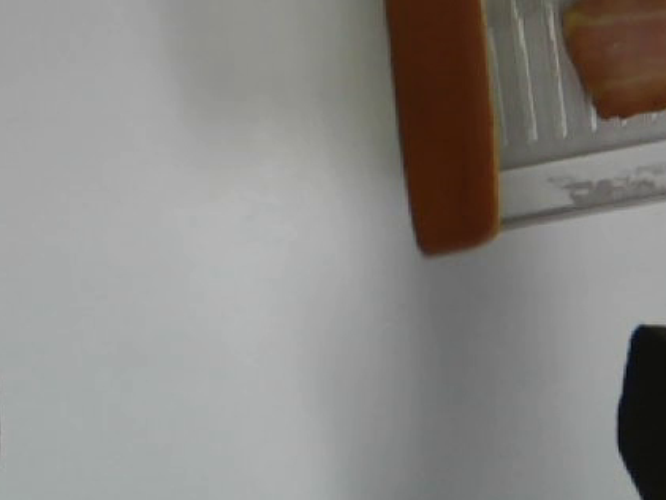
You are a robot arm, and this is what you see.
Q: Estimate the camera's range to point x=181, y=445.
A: around 13.2 inches
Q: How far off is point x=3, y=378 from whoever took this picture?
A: around 12.8 inches
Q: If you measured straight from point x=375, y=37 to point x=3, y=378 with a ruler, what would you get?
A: around 8.1 inches
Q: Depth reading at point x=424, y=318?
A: around 12.6 inches
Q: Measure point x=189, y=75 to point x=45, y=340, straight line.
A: around 4.9 inches
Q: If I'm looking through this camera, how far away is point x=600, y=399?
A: around 13.0 inches
